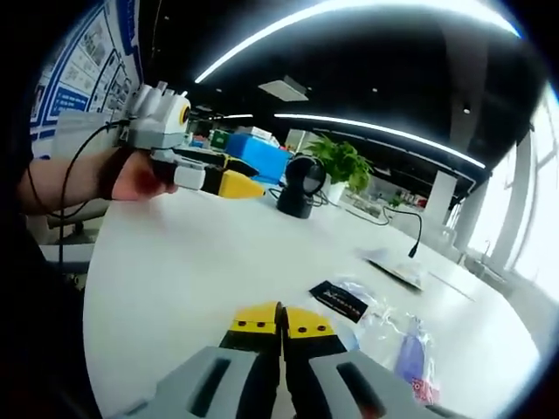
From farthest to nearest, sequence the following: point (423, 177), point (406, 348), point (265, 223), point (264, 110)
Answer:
point (264, 110) → point (423, 177) → point (265, 223) → point (406, 348)

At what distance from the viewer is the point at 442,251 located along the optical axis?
31.03 inches

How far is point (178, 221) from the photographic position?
20.6cm

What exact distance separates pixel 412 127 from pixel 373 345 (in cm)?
419.3

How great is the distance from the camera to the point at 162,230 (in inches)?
6.71

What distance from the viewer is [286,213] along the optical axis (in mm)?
408

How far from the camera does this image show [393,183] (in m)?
4.939

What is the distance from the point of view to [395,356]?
0.315 feet

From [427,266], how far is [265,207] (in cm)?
47.6

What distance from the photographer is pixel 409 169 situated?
14.897 feet

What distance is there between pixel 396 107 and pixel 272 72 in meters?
2.567

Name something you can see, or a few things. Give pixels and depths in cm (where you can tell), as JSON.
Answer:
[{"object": "black label", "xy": [336, 299], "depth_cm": 15.7}, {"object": "stand", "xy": [301, 196], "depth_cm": 40.7}, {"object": "white table", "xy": [175, 262], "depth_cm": 13.7}, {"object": "blue box", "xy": [262, 150], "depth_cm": 65.7}, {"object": "clear plastic bag", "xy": [384, 325]}, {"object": "plant", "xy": [345, 164], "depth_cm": 81.2}]

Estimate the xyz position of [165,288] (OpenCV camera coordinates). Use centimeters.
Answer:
(-9.2, 5.3, 10.6)

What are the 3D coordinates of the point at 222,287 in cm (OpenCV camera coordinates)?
(-5.5, 5.8, 13.5)

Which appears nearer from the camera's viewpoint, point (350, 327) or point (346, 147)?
point (350, 327)

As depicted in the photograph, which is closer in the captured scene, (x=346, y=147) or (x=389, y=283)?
(x=389, y=283)

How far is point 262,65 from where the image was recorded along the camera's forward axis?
2.831 meters

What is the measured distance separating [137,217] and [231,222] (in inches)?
5.48
